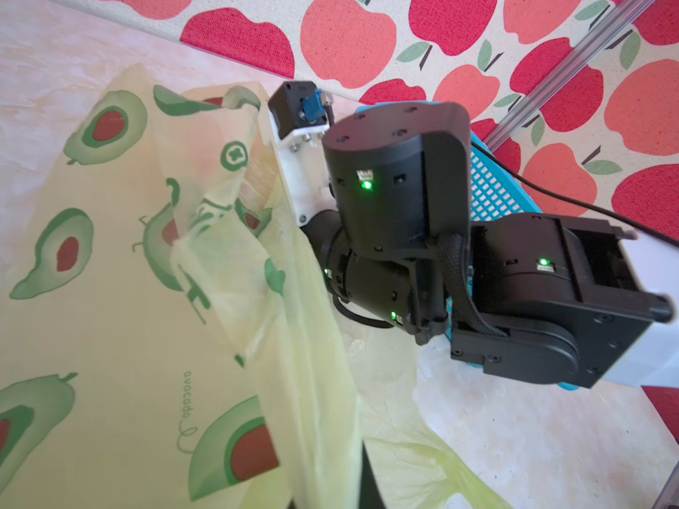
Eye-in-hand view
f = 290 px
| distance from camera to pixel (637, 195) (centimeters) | 60.3 |
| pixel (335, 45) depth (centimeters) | 51.1 |
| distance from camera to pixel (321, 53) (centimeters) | 51.5 |
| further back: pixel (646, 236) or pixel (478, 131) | pixel (478, 131) |
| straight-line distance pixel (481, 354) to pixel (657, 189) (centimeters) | 73.8 |
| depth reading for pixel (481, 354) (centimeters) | 13.5 |
